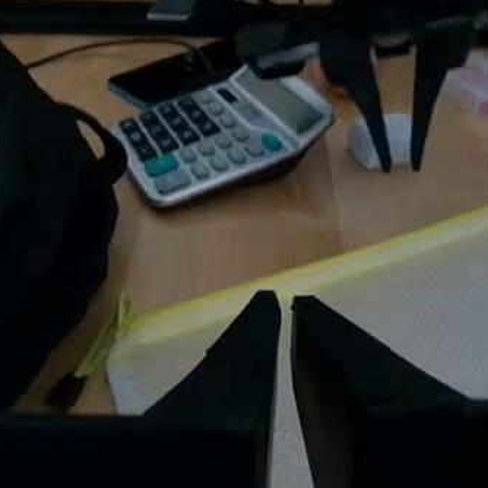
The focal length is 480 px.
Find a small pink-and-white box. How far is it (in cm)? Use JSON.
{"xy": [484, 86], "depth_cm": 43.2}
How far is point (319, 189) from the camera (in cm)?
34.2
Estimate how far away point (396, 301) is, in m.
0.265
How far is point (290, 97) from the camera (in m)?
0.358
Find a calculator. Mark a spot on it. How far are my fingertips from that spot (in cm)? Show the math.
Where the fingertips would meet: pixel (274, 312), depth ~ 11.0 cm
Calculator: pixel (218, 136), depth ~ 34.7 cm
Ahead = object depth - fingertip depth = 34.7 - 11.0 = 23.7 cm
Right of the fingertips ~ -1.9 cm
Down from the fingertips ~ -8.7 cm
Distance = sqrt(ahead**2 + right**2 + down**2) = sqrt(23.7**2 + (-1.9)**2 + (-8.7)**2) = 25.3 cm
